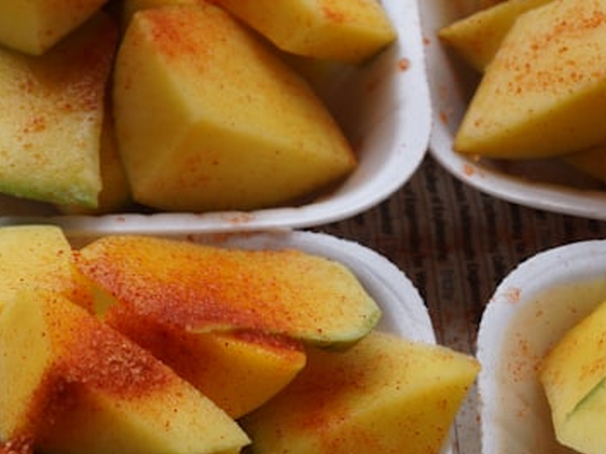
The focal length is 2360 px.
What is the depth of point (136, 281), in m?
0.496
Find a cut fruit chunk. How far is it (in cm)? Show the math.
Location: (233, 286)
Opposite edges: (76, 259), (380, 314)
Size in the image = sqrt((380 - 76)**2 + (314 - 259)**2) = 309 px
True size ~ 6.7 cm
Distance from the camera = focal length * true size / size in the image = 2360 * 6.7 / 309 = 51.2 cm
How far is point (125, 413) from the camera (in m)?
0.466
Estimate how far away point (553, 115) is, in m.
0.540
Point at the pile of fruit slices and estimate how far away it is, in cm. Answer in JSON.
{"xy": [132, 5], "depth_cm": 55.4}
